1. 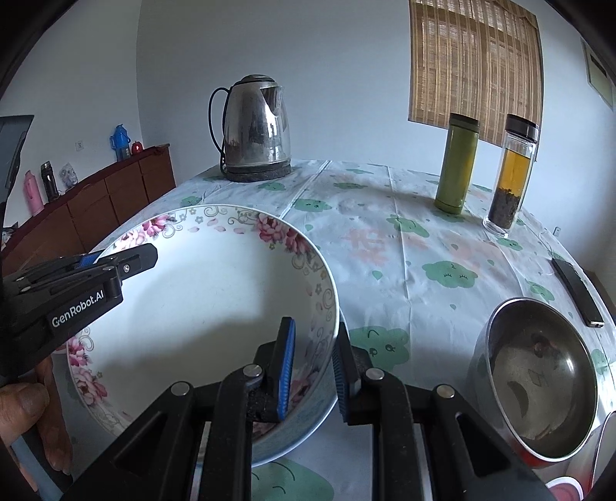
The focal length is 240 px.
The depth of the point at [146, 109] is 158 cm.
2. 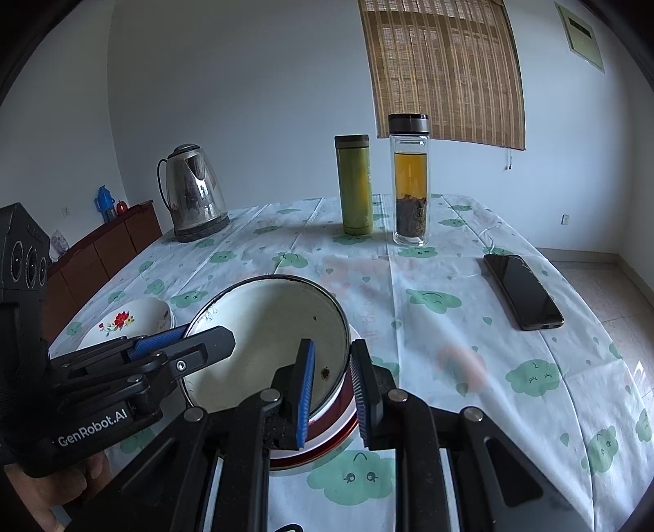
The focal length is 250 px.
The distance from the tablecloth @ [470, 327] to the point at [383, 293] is 11 cm.
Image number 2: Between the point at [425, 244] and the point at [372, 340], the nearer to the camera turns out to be the point at [372, 340].
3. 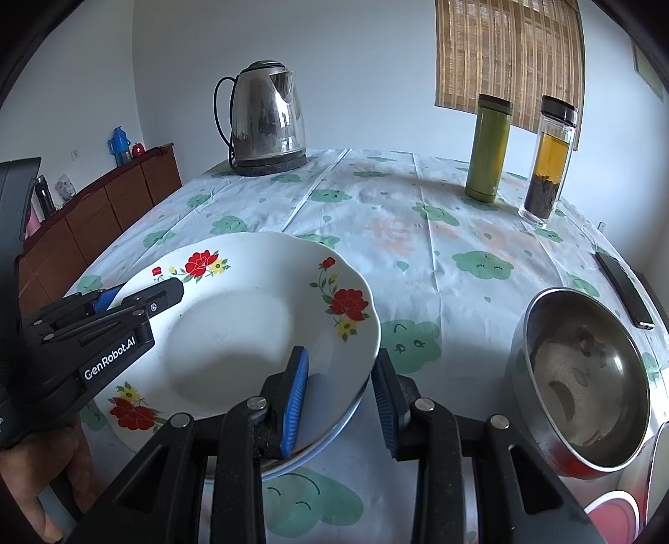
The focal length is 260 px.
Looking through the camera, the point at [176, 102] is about 141 cm away.
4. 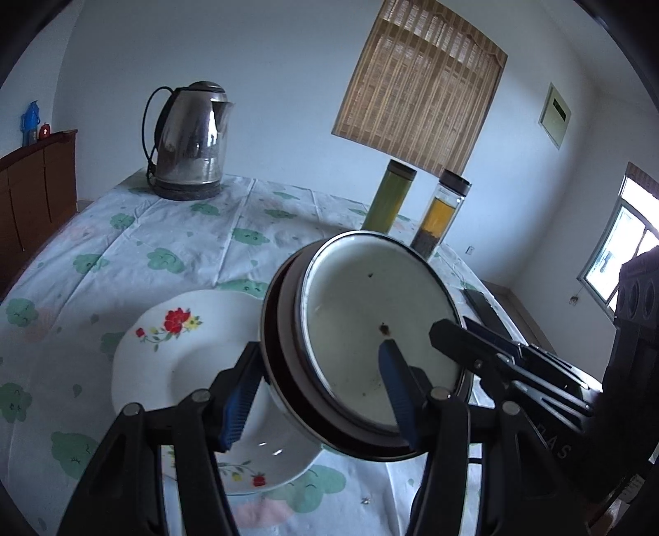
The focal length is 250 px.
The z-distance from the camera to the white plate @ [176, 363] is 18 cm.
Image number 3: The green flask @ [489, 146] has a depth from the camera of 31 cm.
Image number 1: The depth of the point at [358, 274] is 24 cm.
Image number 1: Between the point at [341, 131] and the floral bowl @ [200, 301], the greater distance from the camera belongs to the point at [341, 131].
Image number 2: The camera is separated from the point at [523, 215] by 154 cm.
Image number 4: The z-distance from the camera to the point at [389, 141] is 163 cm.
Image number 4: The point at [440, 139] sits 162 cm from the camera.
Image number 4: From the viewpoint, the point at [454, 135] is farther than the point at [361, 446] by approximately 151 cm.
